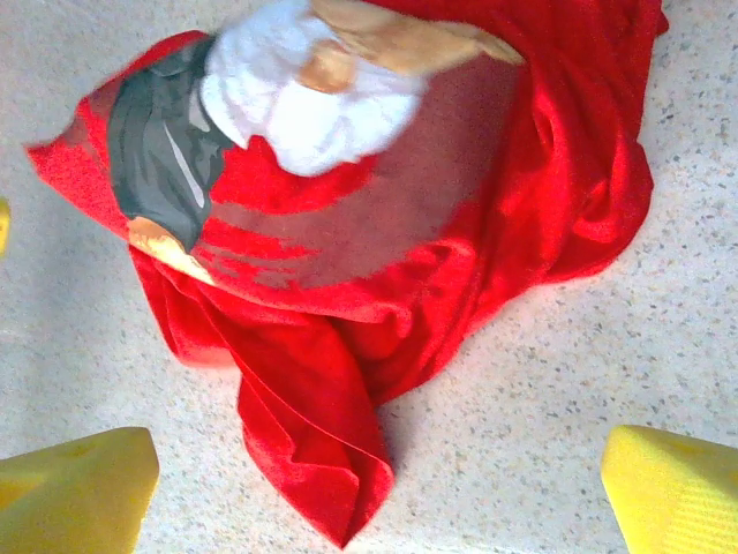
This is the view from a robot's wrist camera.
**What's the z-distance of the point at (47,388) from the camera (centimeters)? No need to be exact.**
41 cm

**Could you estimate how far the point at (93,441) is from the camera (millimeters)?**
83 mm

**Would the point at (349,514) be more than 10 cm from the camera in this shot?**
yes

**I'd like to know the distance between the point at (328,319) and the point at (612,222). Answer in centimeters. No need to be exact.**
15 cm

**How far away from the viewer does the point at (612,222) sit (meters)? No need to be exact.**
0.21 m

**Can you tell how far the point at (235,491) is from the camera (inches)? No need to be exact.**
12 in

